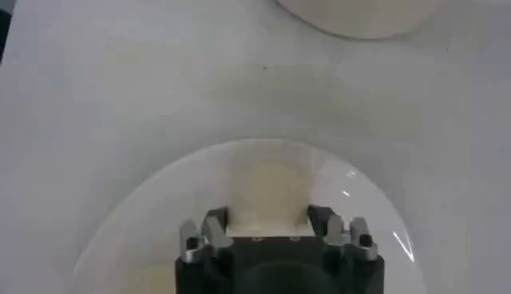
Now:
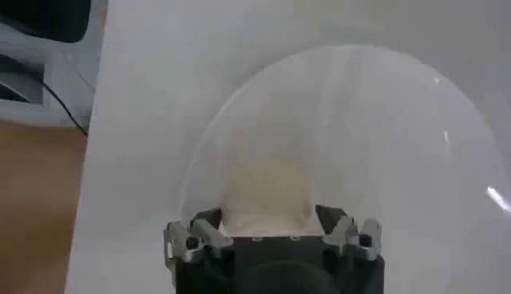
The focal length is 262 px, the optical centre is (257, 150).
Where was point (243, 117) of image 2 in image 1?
[137, 220]
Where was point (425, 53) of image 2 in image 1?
[345, 134]
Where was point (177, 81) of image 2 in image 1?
[70, 179]
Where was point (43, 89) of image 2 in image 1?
out of view
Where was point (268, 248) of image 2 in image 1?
on the gripper
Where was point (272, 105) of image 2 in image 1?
[170, 205]
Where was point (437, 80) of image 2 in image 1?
[349, 169]
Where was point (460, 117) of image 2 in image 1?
[375, 205]
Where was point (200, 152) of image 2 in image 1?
[85, 262]
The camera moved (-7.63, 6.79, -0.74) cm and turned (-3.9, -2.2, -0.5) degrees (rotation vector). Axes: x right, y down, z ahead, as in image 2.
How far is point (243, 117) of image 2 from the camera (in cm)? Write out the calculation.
Match in image 1: (137, 220)
Lens distortion: small
With the camera's turn undone = (137, 220) rotated by (3.9, 2.2, 0.5) degrees = (150, 199)
Disparity in x = 150 - 243 = -93 px
Pixels from centre = 150 - 257 = -107 px
Depth = (focal length · move right - pixels from centre · move ahead) / disparity = (262 · (-7.63) - (-107) · (-0.74)) / (-93) = (-1999.06 - 79.18) / (-93) = -2078.24 / (-93) = 22.3 cm
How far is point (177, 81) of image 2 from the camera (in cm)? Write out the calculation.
Match in image 1: (70, 179)
Lens distortion: small
With the camera's turn undone = (70, 179) rotated by (3.9, 2.2, 0.5) degrees = (85, 159)
Disparity in x = 85 - 177 = -92 px
Pixels from centre = 85 - 257 = -172 px
Depth = (focal length · move right - pixels from centre · move ahead) / disparity = (262 · (-7.63) - (-172) · (-0.74)) / (-92) = (-1999.06 - 127.28) / (-92) = -2126.34 / (-92) = 23.1 cm
